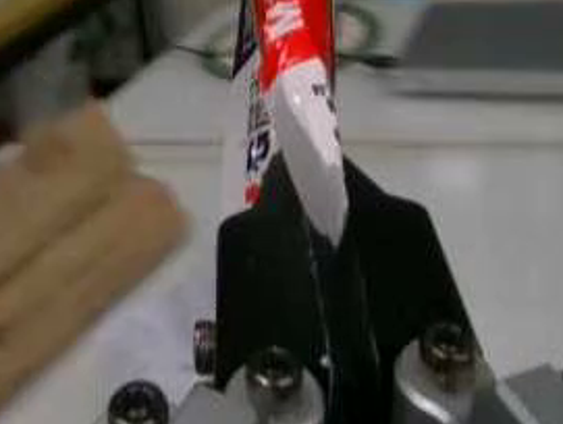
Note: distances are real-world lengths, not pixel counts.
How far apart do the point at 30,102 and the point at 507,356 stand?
2519 mm

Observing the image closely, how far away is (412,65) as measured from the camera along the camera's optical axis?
64.7 centimetres

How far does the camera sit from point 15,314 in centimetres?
40.9

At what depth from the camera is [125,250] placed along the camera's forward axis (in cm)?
46.7

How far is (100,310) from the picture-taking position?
17.64 inches

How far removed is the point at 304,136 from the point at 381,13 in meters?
0.752

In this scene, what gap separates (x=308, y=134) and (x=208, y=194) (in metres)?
0.436

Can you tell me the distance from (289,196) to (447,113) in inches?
20.20

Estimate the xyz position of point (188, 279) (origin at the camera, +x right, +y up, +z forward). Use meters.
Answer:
(-0.065, -0.035, 0.469)

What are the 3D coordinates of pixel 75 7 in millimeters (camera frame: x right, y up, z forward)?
(-439, 329, 1403)

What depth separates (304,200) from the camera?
125 millimetres

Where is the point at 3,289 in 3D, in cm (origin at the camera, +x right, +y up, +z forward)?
(-17.8, -3.7, 42.1)

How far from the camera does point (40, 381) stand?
40.8 centimetres

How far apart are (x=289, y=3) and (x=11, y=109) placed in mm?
2716

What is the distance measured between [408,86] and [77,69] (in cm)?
236.6

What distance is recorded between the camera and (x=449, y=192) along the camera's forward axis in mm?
512

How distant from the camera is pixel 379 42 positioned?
762mm

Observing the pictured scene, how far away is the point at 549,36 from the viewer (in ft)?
2.194
